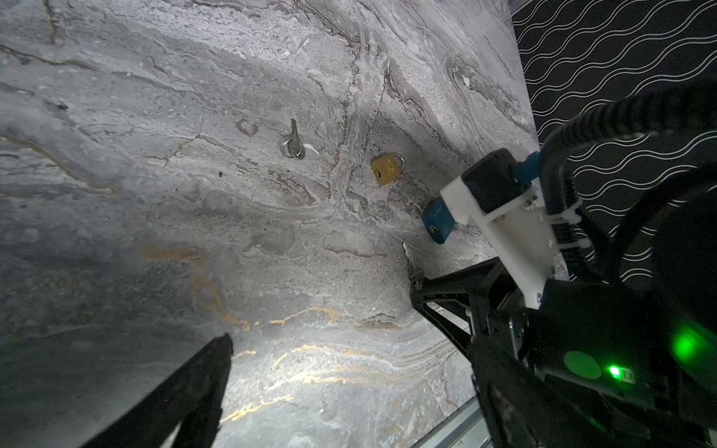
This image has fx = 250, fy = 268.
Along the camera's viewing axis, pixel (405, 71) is 0.310 m out.
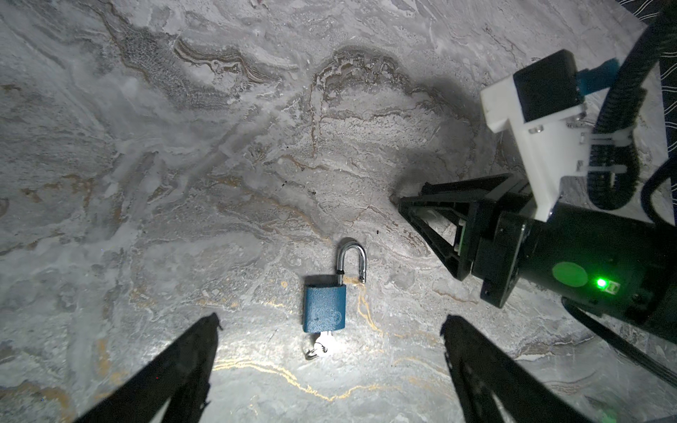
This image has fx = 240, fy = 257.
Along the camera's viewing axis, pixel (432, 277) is 0.259 m out.
